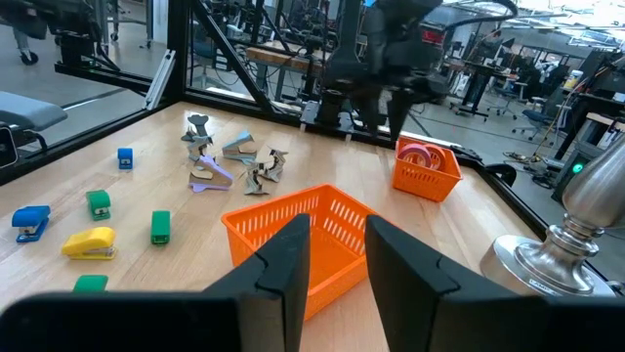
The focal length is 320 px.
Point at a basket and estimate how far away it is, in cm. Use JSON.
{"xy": [422, 181], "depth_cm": 52.6}
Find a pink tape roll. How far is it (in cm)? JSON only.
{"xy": [413, 153], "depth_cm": 58.3}
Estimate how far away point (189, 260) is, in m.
0.30
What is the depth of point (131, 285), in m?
0.26
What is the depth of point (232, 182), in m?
0.45
